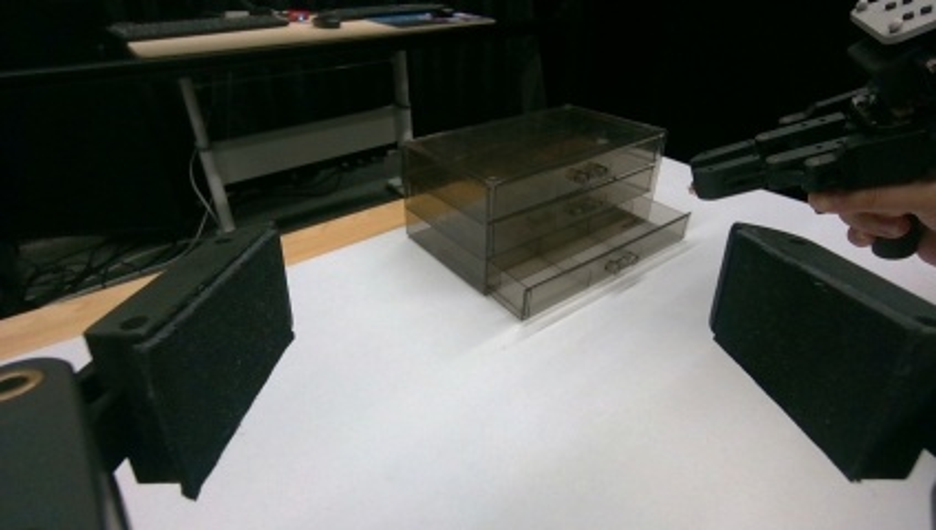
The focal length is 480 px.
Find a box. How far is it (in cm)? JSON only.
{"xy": [539, 199], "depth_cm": 41.2}
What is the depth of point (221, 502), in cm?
26.5
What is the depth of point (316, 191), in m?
2.222
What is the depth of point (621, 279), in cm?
44.6
